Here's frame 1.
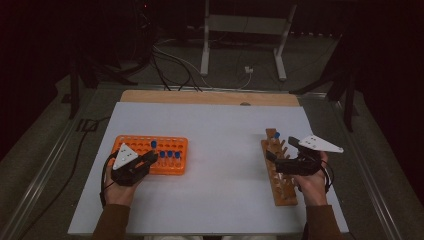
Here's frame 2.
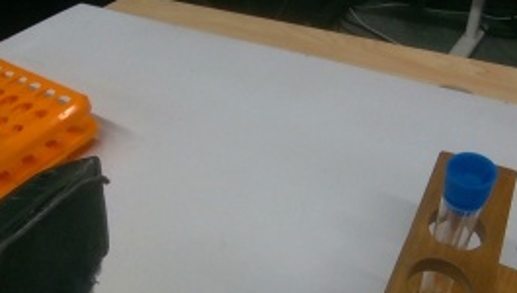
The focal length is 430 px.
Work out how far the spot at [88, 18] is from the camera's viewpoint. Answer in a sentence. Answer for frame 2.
The camera sees the spot at [88, 18] at a depth of 60.6 centimetres.
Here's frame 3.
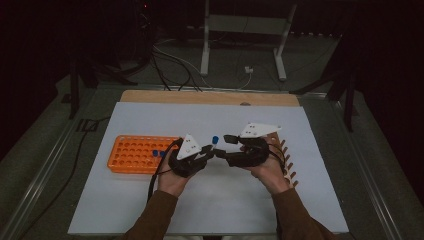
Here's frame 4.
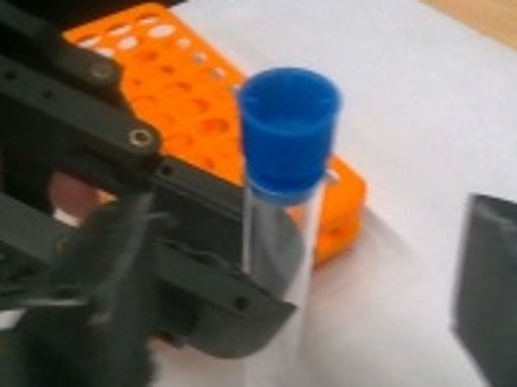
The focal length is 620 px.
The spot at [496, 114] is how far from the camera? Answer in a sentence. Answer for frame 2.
The estimated depth of the spot at [496, 114] from the camera is 35.3 centimetres.
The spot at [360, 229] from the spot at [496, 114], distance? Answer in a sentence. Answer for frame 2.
The spot at [360, 229] and the spot at [496, 114] are 17.3 centimetres apart.
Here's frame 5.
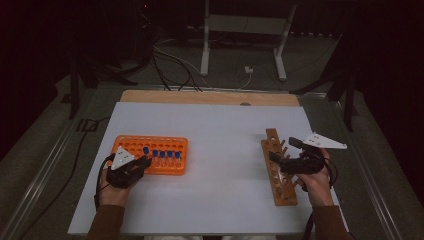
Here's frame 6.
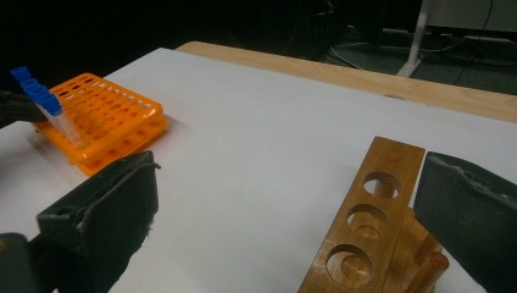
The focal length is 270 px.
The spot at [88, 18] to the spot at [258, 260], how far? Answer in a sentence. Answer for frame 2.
The spot at [88, 18] and the spot at [258, 260] sit about 48.4 centimetres from each other.
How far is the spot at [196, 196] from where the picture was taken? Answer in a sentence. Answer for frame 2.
Measured from the camera, the spot at [196, 196] is 32.0 centimetres away.
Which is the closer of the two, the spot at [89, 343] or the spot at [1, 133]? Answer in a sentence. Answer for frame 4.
Between the spot at [89, 343] and the spot at [1, 133], the lens is nearest to the spot at [89, 343].
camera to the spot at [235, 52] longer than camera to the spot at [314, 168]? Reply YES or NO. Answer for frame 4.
YES
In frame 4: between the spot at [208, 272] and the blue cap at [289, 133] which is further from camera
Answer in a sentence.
As for the spot at [208, 272] and the blue cap at [289, 133], the farther away is the spot at [208, 272].
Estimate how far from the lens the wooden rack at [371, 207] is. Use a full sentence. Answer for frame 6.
The distance between the camera and the wooden rack at [371, 207] comes out to 16.0 centimetres.
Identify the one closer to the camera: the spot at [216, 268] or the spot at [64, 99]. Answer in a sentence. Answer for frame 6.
Of the two, the spot at [216, 268] and the spot at [64, 99], the one nearest the camera is the spot at [216, 268].
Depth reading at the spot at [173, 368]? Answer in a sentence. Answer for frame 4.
The distance between the lens and the spot at [173, 368] is 28.5 centimetres.
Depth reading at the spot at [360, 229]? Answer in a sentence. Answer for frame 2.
The camera sees the spot at [360, 229] at a depth of 28.0 centimetres.
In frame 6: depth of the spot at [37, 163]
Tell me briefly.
The spot at [37, 163] sits 38.3 centimetres from the camera.
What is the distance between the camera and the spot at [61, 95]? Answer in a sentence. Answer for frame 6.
The camera is separated from the spot at [61, 95] by 42.9 centimetres.
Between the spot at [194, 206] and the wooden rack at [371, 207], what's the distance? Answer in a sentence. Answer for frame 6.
In the real scene, the spot at [194, 206] and the wooden rack at [371, 207] are separated by 18.7 centimetres, point to point.
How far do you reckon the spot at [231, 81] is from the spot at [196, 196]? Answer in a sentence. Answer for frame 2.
The segment joining the spot at [231, 81] and the spot at [196, 196] has a length of 16.0 centimetres.
